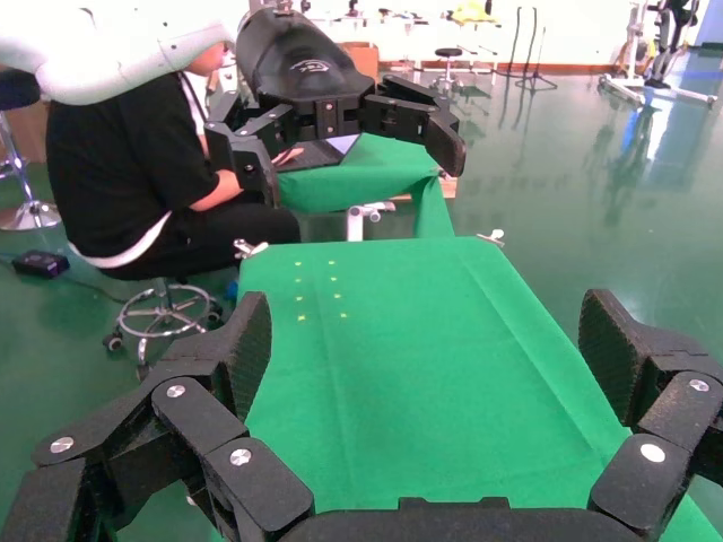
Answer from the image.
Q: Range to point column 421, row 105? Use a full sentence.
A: The image puts point column 421, row 105 at a depth of 293 millimeters.
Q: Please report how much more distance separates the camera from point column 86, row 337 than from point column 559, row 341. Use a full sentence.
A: Along the optical axis, point column 86, row 337 lies beyond point column 559, row 341 by 724 millimeters.
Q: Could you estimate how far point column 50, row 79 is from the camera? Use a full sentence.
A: Judging by eye, point column 50, row 79 is 511 millimeters from the camera.
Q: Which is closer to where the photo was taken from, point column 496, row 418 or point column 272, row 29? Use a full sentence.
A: Comparing point column 496, row 418 and point column 272, row 29, the smaller distance from the camera belongs to point column 272, row 29.
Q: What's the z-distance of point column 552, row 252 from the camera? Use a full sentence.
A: Looking through the camera, point column 552, row 252 is about 1963 millimeters away.
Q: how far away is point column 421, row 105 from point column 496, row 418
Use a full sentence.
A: Going straight from point column 496, row 418 to point column 421, row 105 covers 500 millimeters.
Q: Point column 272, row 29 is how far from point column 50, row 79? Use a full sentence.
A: The actual distance between point column 50, row 79 and point column 272, row 29 is close to 310 millimeters.
